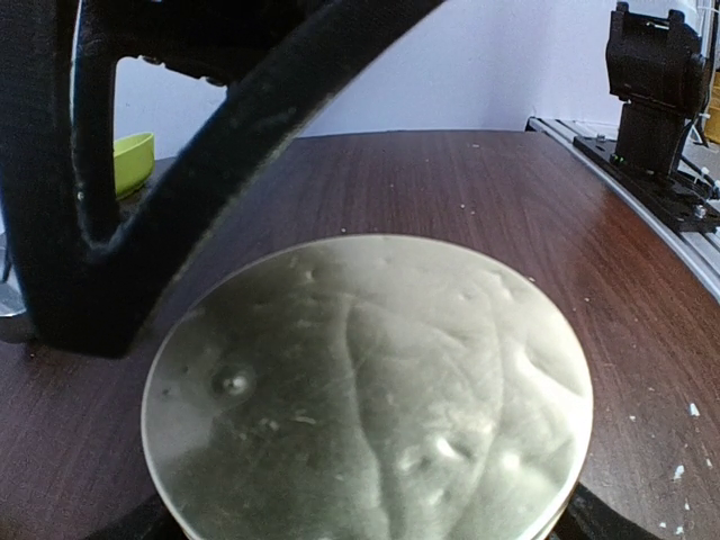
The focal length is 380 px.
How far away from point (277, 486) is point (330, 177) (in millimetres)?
293

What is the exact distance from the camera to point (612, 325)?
15.4 centimetres

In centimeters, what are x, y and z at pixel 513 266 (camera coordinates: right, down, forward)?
(7.9, -0.9, 19.7)

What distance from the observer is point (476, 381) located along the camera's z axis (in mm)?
62

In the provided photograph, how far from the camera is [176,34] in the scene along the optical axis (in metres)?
0.075

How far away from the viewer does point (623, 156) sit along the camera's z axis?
283 millimetres

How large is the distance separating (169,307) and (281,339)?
152 millimetres

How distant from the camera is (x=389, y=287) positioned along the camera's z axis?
80 mm

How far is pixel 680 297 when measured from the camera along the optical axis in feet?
0.535

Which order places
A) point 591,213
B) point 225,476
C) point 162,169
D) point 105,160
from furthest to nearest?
1. point 162,169
2. point 591,213
3. point 105,160
4. point 225,476

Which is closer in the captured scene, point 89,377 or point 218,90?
point 89,377

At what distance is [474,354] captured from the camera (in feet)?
0.217

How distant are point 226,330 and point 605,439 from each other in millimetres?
129

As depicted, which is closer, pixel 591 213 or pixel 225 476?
pixel 225 476

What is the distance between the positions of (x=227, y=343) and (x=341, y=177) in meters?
0.264

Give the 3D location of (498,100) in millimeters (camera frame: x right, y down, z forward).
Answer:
(176, -246, 454)

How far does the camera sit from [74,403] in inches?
5.36

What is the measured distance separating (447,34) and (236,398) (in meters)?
0.494

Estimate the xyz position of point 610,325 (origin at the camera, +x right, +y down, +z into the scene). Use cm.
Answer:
(11.4, 2.1, 15.4)

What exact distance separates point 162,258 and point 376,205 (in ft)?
0.759

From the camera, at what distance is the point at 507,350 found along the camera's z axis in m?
0.066

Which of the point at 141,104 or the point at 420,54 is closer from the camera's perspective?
the point at 420,54

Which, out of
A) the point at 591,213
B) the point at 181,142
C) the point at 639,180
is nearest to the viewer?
the point at 591,213
